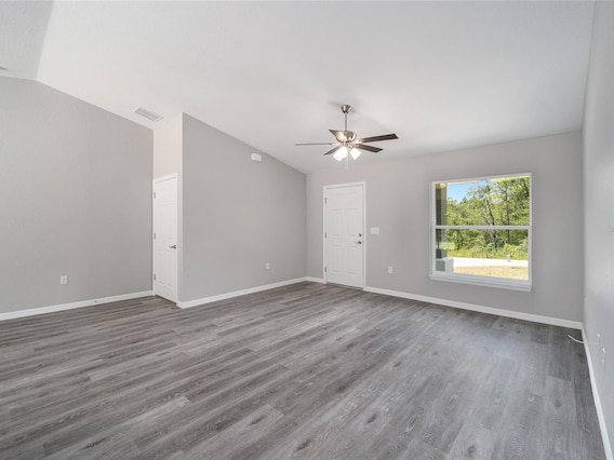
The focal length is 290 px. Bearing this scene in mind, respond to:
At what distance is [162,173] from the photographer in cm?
507

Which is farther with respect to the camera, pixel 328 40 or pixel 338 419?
pixel 328 40

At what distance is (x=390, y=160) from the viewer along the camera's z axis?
532 cm

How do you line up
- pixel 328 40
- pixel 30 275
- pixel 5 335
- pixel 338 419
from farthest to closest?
pixel 30 275
pixel 5 335
pixel 328 40
pixel 338 419

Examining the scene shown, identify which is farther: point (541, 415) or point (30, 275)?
point (30, 275)

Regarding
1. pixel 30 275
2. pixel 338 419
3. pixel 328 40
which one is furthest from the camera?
pixel 30 275

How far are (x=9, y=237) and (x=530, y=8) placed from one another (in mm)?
6300

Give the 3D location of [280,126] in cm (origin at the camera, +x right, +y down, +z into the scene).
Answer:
(-42, -162, 456)

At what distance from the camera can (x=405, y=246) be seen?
513cm

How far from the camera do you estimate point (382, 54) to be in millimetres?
2727

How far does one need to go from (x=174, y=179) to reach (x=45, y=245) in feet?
6.82

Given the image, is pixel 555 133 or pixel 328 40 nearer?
pixel 328 40

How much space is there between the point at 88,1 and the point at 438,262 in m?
5.40

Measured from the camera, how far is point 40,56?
11.7 ft

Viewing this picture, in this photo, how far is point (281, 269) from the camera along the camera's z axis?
20.2ft

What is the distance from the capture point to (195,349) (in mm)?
3019

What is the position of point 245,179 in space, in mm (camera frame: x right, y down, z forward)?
(-1152, -944, 5436)

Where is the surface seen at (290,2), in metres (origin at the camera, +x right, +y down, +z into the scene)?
(-0.14, -1.84, 2.34)

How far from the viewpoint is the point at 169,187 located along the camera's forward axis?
4.91 m

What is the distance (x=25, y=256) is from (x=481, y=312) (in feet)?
22.0

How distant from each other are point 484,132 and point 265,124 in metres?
3.13

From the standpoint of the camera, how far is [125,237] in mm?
5033

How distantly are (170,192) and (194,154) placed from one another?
79 cm
